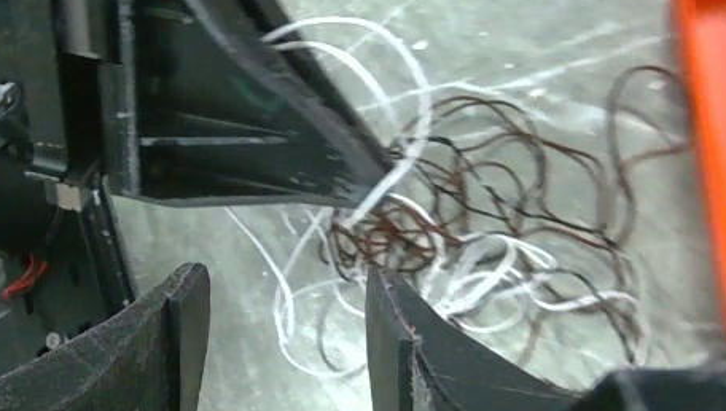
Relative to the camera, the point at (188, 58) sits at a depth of 19.2 centimetres.
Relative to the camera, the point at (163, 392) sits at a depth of 10.0 centimetres.
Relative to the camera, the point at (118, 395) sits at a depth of 7.9 centimetres.
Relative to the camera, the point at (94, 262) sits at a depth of 40.3 centimetres.
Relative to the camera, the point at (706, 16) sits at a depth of 31.2 centimetres.
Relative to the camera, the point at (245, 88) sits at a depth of 19.6 centimetres.
